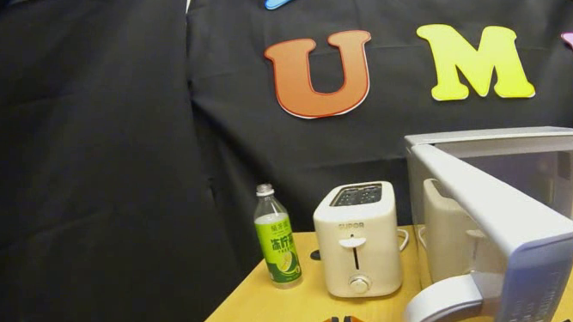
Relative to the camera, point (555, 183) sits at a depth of 33.2 cm.
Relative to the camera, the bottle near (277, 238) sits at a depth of 42.8 cm.
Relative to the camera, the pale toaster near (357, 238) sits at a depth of 34.3 cm.
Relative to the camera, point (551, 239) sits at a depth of 4.8 cm.
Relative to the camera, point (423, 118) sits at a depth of 67.4 cm.
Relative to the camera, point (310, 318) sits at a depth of 34.0 cm.
